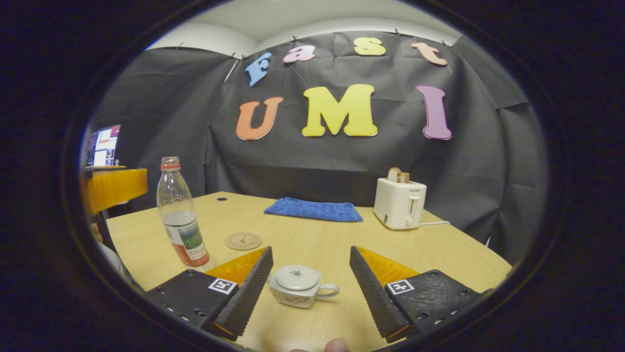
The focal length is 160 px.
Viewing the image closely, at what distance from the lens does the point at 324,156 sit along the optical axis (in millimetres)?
707

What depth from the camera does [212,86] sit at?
2.636 ft

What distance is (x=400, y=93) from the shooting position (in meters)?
0.534

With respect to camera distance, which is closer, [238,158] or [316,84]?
[316,84]

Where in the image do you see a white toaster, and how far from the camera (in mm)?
(399, 203), 414 mm

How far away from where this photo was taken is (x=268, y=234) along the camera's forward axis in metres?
0.389

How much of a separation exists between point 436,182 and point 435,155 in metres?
0.139

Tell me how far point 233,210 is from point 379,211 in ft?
1.872

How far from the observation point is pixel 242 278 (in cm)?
8.0

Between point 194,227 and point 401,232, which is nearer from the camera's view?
point 194,227

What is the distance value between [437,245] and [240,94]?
4.528 feet

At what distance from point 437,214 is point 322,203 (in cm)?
57.9

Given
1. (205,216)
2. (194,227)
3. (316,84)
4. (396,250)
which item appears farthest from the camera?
(316,84)

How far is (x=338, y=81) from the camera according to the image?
2.130 feet

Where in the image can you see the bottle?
(179, 220)

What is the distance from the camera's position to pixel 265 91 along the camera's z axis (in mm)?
804

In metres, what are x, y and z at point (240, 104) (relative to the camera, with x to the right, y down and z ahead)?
(-0.507, -0.591, 0.863)

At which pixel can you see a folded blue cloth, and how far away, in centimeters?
(314, 209), 58.7 centimeters

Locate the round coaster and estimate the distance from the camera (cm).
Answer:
(243, 240), 32.9 cm

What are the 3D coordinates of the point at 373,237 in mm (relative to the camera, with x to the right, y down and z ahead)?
(169, 185, 390)

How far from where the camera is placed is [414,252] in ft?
0.923

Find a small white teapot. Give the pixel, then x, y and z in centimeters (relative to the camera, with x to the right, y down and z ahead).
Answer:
(299,288), at (-1.7, 13.7, 13.2)
